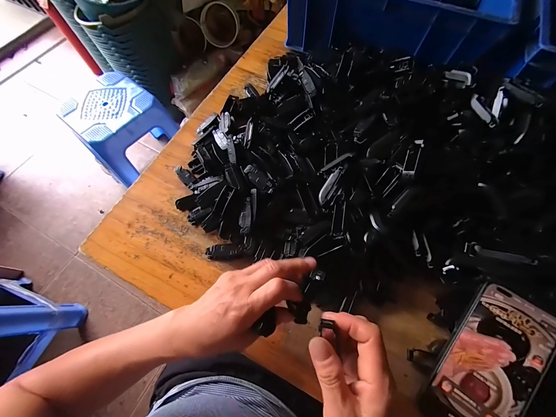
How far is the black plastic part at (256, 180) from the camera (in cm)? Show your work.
Opposite edges: (246, 166), (271, 191)
True size ≈ 4.6 cm
Size in the image = √((271 - 246)² + (191 - 166)²) = 35 px
Focal length ≈ 240 px
Depth = focal length · true size / size in the image = 240 · 4.6 / 35 = 31.5 cm
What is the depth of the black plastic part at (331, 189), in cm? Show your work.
Opposite edges: (344, 168), (320, 205)
True size ≈ 5.5 cm
Size in the image = √((344 - 320)² + (205 - 168)²) = 44 px
Depth = focal length · true size / size in the image = 240 · 5.5 / 44 = 30.0 cm
